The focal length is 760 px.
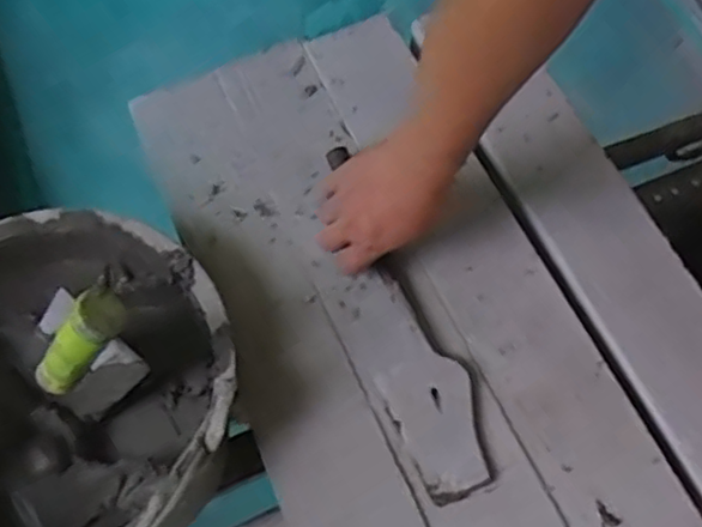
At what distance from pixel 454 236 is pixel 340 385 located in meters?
0.18

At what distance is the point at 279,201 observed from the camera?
74.1 centimetres

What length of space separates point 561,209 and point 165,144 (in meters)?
0.40

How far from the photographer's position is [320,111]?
789 millimetres

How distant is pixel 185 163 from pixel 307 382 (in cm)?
26.6

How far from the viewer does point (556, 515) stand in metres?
0.60

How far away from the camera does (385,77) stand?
2.616ft

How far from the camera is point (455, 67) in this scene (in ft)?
1.58

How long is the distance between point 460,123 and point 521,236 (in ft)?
0.74

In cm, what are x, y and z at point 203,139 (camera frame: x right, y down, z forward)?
(-15.2, -12.7, 78.3)

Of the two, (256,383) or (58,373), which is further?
(256,383)

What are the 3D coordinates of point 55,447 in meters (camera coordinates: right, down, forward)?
(-0.258, 0.161, 0.668)

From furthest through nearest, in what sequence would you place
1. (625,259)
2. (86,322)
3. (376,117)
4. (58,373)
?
(376,117), (625,259), (58,373), (86,322)

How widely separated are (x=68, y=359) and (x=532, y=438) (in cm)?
36.3

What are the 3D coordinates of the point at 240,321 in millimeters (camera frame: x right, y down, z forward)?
(-98, 51, 675)

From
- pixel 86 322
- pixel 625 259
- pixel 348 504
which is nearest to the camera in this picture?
pixel 86 322

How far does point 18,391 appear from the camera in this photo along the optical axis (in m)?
0.70

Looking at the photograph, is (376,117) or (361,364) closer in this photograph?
(361,364)

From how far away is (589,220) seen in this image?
2.350ft

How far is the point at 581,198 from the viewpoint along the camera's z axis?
28.87 inches

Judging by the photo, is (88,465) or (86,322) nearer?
(86,322)

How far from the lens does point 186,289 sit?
0.66 meters

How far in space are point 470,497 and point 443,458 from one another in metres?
0.04
